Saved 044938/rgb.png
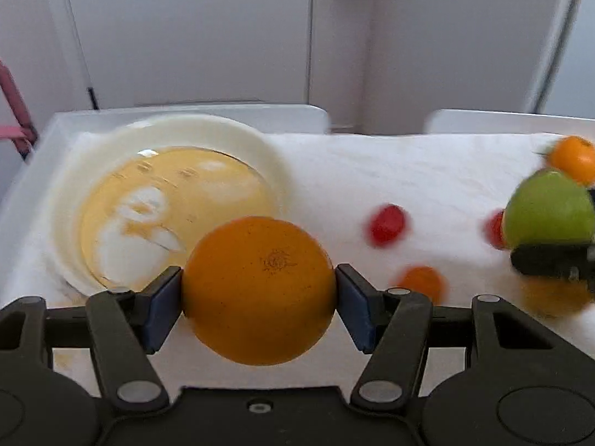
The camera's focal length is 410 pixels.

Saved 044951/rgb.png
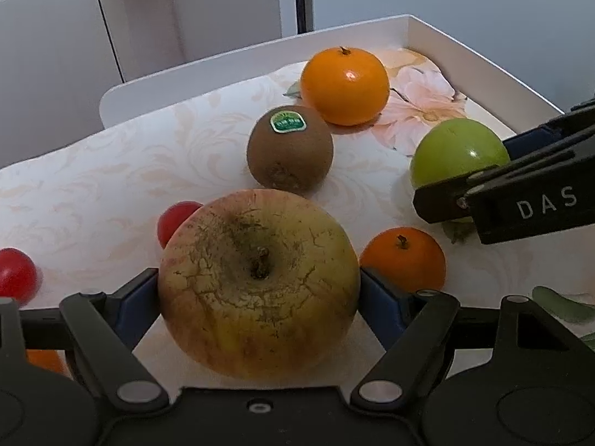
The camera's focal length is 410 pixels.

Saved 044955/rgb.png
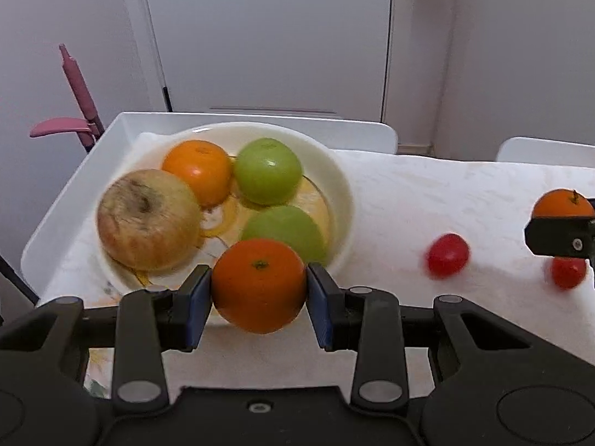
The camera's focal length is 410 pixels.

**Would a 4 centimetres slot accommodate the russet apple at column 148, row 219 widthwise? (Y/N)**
N.

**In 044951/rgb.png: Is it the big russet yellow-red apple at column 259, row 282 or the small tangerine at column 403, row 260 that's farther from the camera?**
small tangerine

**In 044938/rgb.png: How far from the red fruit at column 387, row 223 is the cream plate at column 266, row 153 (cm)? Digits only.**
11.8

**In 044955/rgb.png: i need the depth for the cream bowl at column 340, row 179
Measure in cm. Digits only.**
31.8

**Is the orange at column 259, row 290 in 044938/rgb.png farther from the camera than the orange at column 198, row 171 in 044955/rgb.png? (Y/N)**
N.

